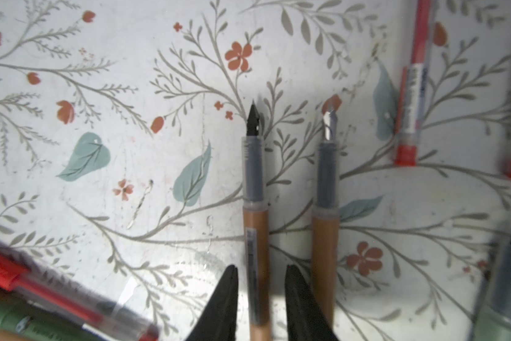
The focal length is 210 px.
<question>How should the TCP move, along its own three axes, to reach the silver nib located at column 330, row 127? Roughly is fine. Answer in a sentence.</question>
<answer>You'd move 3 cm right, 6 cm up and 3 cm forward.</answer>
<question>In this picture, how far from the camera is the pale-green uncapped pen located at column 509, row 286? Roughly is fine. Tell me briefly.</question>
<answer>Approximately 8 cm.</answer>
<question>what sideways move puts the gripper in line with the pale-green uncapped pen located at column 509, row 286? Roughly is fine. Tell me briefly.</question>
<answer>Around 10 cm right.</answer>
